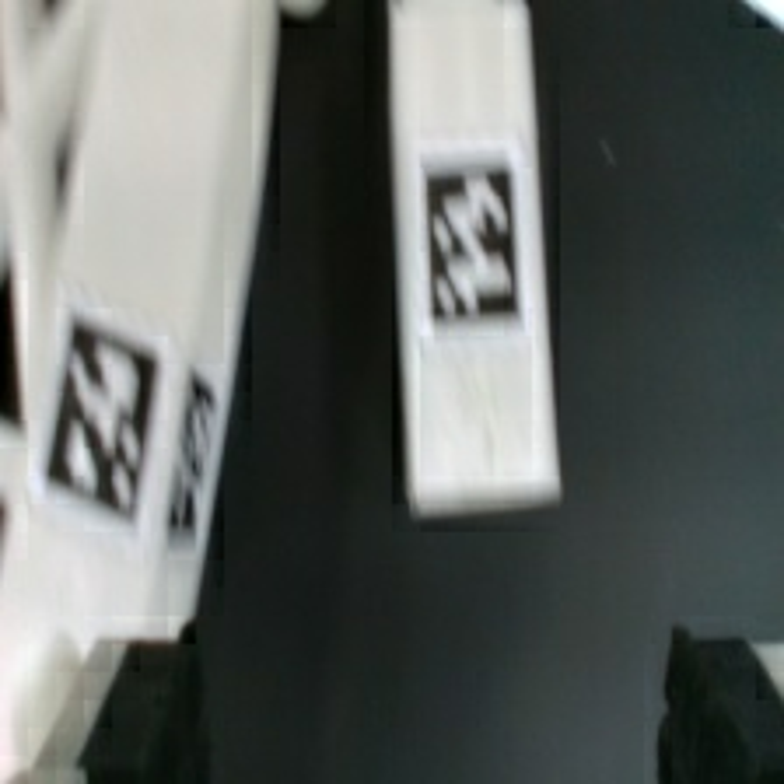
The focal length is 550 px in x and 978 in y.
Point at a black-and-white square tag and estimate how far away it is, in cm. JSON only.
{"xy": [106, 386], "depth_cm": 11.5}
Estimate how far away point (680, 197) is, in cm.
15.5
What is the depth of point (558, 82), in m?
0.156
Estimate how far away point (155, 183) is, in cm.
11.9
